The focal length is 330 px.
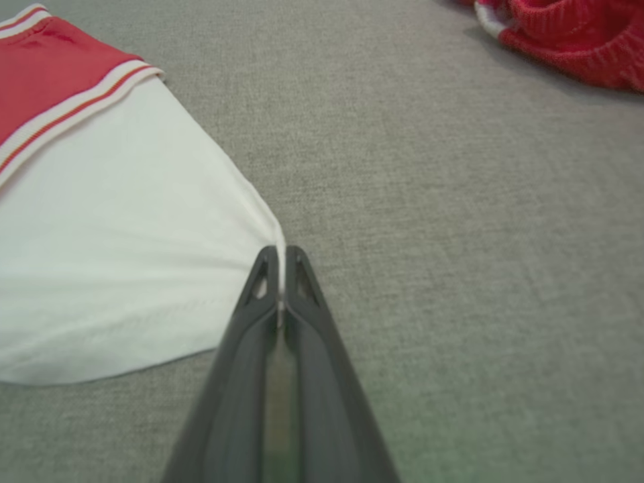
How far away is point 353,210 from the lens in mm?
113

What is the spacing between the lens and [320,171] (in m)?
0.12

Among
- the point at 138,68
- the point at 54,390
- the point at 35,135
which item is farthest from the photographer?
the point at 138,68

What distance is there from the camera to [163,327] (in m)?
0.09

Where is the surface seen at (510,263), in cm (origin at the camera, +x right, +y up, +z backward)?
(5.7, -0.7, -10.8)

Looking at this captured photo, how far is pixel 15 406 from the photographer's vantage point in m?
0.08

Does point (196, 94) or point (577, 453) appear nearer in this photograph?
point (577, 453)

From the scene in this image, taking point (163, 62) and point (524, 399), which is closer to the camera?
point (524, 399)

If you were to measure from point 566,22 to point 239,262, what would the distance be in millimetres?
167

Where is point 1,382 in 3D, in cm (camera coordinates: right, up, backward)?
(-8.8, -3.9, -7.9)

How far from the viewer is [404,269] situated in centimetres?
10.3

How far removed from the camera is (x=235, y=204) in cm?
11.0

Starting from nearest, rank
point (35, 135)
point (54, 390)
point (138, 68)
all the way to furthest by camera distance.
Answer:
1. point (54, 390)
2. point (35, 135)
3. point (138, 68)

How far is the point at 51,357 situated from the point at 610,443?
14.6cm

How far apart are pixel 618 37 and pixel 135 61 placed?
0.21 m

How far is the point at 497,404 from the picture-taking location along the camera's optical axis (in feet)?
0.29

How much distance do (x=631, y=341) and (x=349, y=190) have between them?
9.1 cm

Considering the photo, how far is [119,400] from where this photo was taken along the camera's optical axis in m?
0.08

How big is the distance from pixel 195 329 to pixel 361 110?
4.25 inches

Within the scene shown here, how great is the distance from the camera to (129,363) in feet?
0.28

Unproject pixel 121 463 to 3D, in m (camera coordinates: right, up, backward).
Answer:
(-0.048, -0.053, -0.073)

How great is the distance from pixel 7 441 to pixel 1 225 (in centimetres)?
7.1

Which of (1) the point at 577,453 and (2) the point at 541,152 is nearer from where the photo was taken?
(1) the point at 577,453
